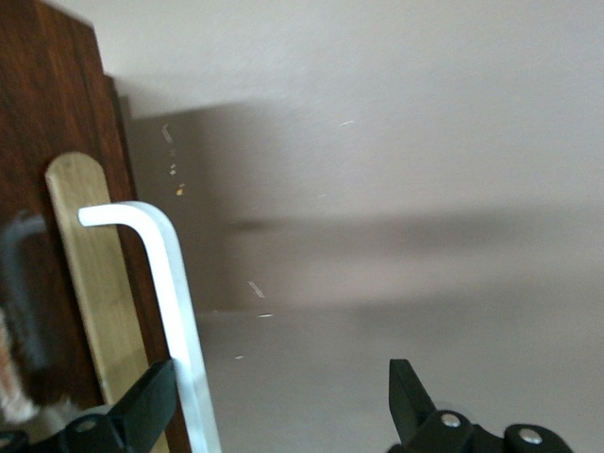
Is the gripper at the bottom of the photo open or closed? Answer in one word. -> Open
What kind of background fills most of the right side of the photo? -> A plain, pale grey surface
camera to the pale wood strip at column 91, row 274 distance pls
Measure in millimeters. Number only. -> 154
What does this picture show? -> A robot gripper's black fingers are near a white bar-shaped handle and a pale wooden strip on a dark brown wooden panel, with a plain pale grey background.
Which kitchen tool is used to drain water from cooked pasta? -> A colander
